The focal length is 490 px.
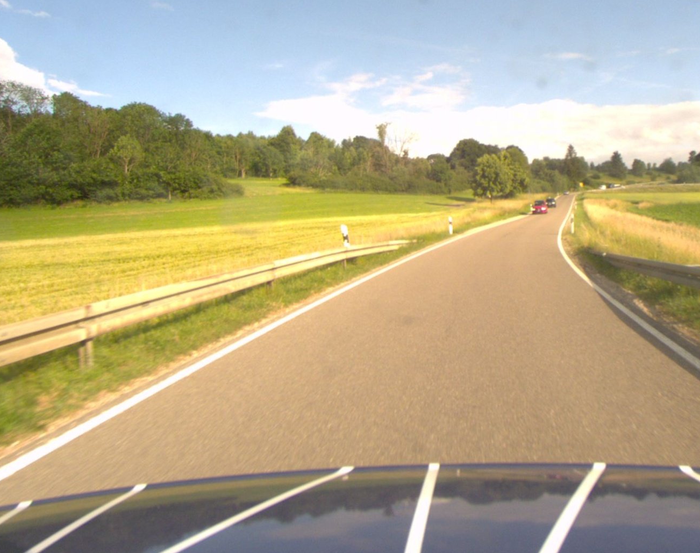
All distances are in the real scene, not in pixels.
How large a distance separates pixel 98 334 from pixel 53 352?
0.52 m

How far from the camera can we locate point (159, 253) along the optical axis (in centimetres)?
3922

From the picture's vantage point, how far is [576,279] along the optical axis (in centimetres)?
1092

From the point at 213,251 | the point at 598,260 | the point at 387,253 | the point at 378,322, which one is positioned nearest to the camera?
the point at 378,322

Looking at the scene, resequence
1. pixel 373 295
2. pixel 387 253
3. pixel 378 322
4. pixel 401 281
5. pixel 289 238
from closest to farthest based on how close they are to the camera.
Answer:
pixel 378 322, pixel 373 295, pixel 401 281, pixel 387 253, pixel 289 238

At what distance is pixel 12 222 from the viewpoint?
259 feet

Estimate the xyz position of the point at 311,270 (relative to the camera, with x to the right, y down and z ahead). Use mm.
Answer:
(-679, -144, 10393)

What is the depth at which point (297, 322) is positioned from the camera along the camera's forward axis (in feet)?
26.1

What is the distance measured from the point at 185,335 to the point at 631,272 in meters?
8.31

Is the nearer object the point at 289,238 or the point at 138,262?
the point at 138,262

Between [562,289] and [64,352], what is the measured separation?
8.46 meters

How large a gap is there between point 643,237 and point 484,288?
389 inches

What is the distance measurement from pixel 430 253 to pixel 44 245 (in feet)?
144

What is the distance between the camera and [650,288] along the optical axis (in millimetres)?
8396

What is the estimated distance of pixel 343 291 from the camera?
10.7 metres

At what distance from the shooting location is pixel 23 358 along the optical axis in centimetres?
456

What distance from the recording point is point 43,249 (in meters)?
46.0

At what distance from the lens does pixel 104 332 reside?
5.36 metres

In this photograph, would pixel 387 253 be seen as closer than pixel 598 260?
No

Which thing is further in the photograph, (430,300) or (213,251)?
(213,251)

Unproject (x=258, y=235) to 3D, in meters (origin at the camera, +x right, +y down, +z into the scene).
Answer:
(-7.92, -3.91, 47.58)

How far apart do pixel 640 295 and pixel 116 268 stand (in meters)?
31.0

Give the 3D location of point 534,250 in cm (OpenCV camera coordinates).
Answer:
(726, -98, 1812)
